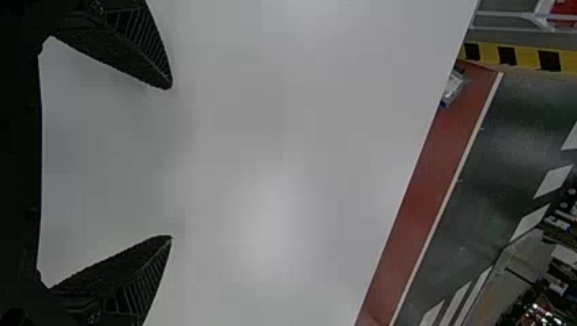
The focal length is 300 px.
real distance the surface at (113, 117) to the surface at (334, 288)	383 millimetres.
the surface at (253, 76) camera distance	276 millimetres.
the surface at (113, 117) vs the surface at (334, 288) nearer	The surface at (113, 117).
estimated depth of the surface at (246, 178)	316 millimetres.
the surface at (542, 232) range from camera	6680 millimetres.
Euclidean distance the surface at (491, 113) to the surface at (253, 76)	2981 millimetres.
